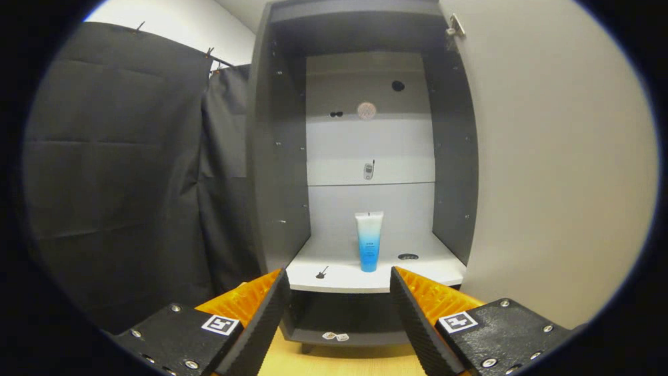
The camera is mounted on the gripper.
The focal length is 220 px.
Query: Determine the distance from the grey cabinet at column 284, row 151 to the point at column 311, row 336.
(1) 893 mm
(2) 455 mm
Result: (2)
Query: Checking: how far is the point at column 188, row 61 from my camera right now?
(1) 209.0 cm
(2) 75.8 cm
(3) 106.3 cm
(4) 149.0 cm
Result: (2)
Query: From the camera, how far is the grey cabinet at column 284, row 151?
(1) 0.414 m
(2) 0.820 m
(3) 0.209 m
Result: (1)
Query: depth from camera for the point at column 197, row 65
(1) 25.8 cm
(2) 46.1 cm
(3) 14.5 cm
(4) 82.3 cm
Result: (4)
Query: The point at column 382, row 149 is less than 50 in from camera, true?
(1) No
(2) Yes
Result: (2)
